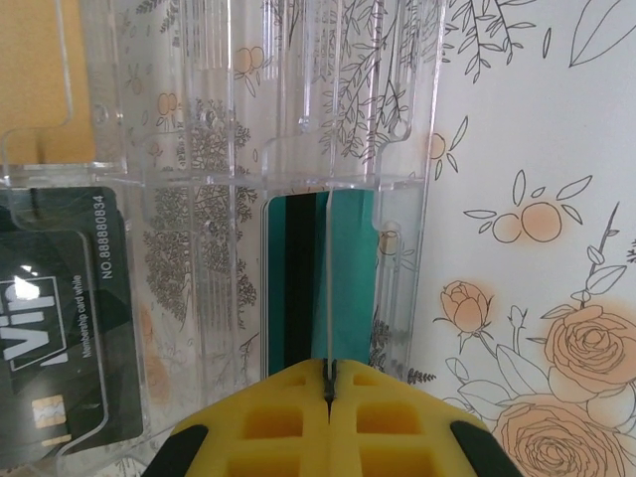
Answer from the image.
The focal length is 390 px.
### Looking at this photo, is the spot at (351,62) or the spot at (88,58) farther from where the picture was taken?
the spot at (351,62)

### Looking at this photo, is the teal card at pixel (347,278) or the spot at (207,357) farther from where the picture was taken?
the spot at (207,357)

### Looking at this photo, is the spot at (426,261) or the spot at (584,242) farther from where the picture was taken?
the spot at (426,261)

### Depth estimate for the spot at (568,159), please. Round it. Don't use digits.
eleven centimetres

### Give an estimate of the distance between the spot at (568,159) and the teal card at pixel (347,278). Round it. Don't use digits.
eight centimetres

